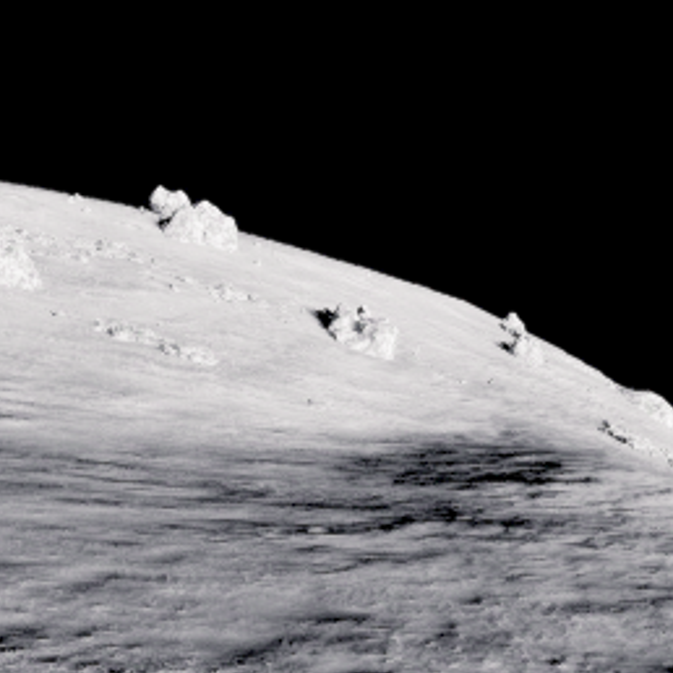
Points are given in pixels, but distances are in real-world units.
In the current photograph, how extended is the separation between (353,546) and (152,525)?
3.20m

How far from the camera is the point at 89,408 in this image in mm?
33076

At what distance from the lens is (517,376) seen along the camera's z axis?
74.9 metres

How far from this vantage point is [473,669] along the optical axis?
7920 mm

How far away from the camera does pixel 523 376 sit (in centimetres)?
7602

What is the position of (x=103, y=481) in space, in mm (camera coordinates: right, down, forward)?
(-4598, 3089, 17970)

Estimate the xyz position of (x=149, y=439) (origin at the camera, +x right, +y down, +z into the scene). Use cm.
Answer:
(-582, 356, 2852)

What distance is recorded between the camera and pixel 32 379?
35.7 meters

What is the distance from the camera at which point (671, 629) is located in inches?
394

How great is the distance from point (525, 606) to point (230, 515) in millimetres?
6772

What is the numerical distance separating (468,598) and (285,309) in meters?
56.1

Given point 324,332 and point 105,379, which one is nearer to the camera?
point 105,379

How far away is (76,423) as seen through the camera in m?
29.1

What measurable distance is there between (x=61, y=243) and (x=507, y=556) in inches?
2195

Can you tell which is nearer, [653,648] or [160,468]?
[653,648]

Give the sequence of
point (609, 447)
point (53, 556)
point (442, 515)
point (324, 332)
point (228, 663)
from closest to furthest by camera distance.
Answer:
1. point (228, 663)
2. point (53, 556)
3. point (442, 515)
4. point (609, 447)
5. point (324, 332)

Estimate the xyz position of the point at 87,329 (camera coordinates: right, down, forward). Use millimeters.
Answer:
(-12420, 80, 46884)

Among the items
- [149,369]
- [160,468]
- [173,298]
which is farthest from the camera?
[173,298]

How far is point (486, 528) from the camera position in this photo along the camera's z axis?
16.9 metres

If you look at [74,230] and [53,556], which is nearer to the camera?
[53,556]

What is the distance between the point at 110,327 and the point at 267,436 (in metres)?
16.4

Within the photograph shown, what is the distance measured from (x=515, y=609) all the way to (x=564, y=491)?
14.6 m

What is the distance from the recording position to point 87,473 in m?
18.8
